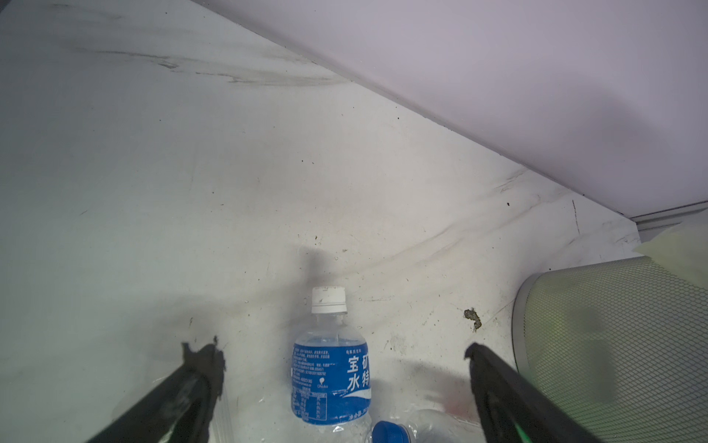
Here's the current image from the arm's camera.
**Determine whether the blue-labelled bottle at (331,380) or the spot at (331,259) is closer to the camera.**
the blue-labelled bottle at (331,380)

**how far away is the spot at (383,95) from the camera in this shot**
0.369 m

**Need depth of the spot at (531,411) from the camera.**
0.065 m

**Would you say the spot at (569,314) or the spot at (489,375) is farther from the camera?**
the spot at (569,314)

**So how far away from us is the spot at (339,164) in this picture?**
0.302 m

